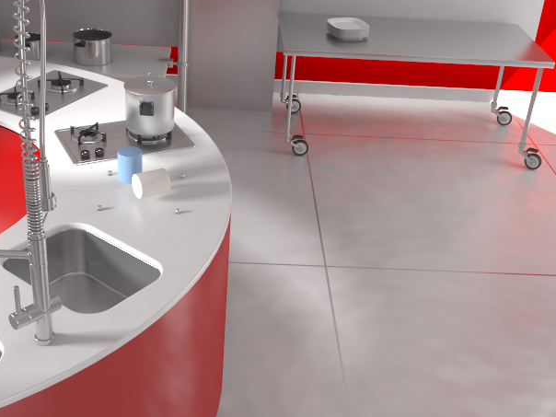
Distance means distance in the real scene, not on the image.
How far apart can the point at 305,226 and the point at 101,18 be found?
208cm

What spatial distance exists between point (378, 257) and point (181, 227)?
5.77ft

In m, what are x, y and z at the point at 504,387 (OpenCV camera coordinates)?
(0.90, 0.71, 3.31)

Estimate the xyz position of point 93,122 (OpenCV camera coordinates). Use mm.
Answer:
(-709, -329, 3102)

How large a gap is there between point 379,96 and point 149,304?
4015 mm

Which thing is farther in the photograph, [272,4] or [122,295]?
[272,4]

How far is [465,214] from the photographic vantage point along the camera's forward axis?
4.49 metres

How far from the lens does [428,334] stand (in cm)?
356

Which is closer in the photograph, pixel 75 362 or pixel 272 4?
pixel 75 362

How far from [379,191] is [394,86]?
1.44 meters

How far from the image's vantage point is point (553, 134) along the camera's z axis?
5.51 meters

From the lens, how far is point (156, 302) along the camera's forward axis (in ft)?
7.10

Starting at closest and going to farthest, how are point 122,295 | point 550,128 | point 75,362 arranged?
point 75,362 → point 122,295 → point 550,128

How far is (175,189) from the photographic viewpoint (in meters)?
2.70

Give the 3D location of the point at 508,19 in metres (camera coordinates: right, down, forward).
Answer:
(1.50, -1.23, 5.34)

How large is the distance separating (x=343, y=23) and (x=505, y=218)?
1490mm

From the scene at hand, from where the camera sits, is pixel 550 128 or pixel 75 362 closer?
pixel 75 362

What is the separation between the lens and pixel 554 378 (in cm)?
337

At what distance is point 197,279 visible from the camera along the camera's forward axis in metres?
2.30

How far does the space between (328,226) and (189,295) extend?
2.07 meters

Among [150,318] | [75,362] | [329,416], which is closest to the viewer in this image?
[75,362]

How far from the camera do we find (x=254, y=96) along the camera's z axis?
5.46 metres

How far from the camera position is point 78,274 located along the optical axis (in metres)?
2.55
